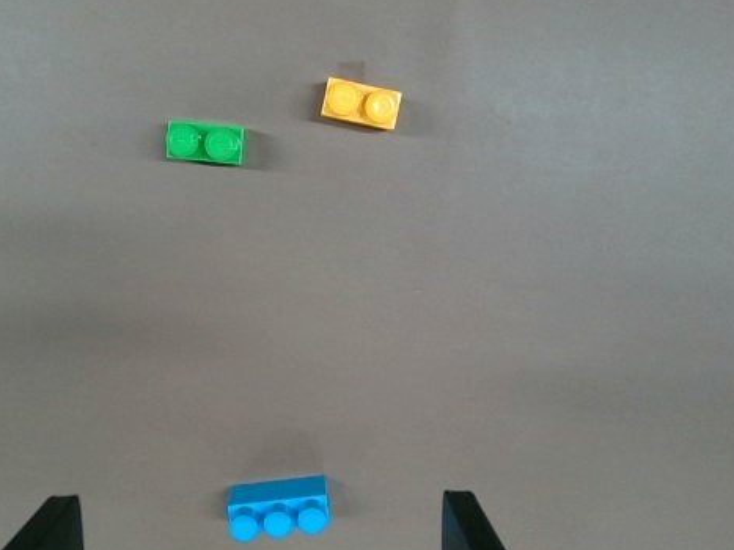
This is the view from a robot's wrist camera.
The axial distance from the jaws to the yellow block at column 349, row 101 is 0.345 m.
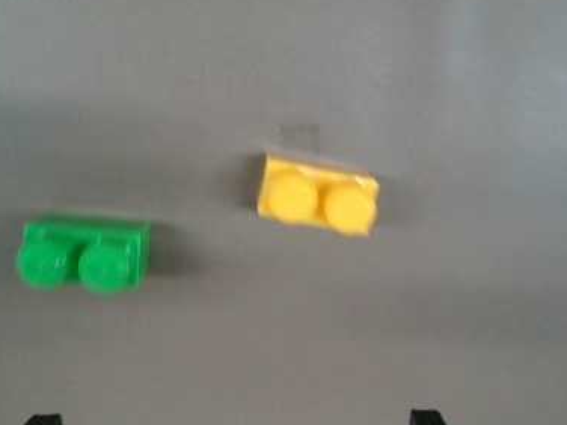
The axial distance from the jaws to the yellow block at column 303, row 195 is 0.154 m.
